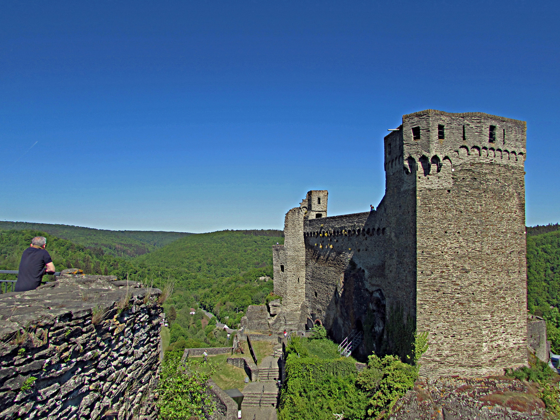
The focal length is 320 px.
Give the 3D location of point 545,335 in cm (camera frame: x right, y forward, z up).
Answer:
(1363, 1653, -645)

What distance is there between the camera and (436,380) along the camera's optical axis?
43.3 ft

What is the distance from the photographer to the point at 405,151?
47.1ft

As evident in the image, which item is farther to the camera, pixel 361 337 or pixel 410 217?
pixel 361 337

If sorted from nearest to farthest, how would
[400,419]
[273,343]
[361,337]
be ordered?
[400,419]
[361,337]
[273,343]

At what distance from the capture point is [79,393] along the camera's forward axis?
15.0 feet

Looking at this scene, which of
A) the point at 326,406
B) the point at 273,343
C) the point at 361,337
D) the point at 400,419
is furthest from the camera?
the point at 273,343

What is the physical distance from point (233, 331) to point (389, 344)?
34581 millimetres

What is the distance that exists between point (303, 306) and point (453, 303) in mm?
15797

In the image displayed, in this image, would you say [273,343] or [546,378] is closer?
[546,378]

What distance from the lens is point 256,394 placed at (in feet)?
65.1

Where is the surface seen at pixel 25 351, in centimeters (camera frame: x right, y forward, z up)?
(-293, 370, -163)

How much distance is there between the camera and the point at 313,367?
54.3ft

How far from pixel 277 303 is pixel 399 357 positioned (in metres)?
14.6

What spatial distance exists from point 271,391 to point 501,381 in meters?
12.6

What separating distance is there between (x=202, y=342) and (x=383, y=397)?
3681 centimetres

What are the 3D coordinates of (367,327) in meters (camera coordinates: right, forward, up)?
(4.85, 17.92, -6.54)

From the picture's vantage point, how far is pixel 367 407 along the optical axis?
45.4 ft

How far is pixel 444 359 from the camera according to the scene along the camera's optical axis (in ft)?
43.4

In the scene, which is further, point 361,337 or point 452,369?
point 361,337

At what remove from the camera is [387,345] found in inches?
609

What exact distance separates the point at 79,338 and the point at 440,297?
43.2 ft

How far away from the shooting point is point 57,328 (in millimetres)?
4207
